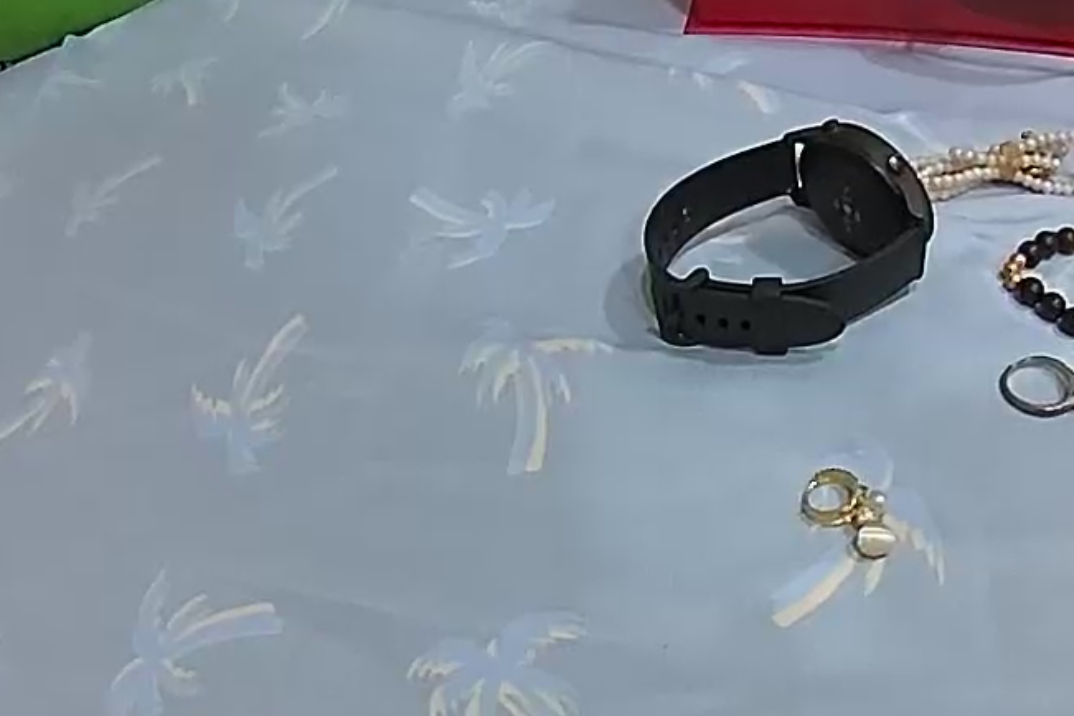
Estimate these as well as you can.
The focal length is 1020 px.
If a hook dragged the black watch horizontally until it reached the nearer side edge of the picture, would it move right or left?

right

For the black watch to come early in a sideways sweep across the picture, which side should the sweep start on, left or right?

right

